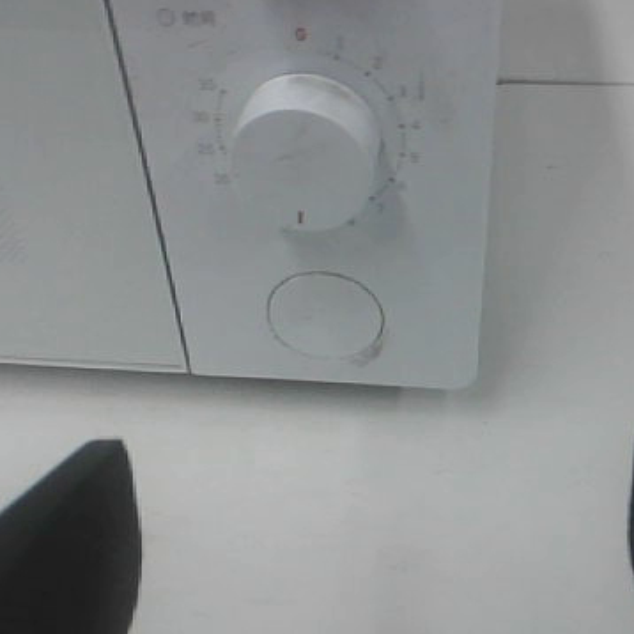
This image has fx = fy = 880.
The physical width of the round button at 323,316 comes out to 3.5 cm.
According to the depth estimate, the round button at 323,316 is 26.5 cm from the camera.
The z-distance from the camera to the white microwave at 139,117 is 23.3 cm.
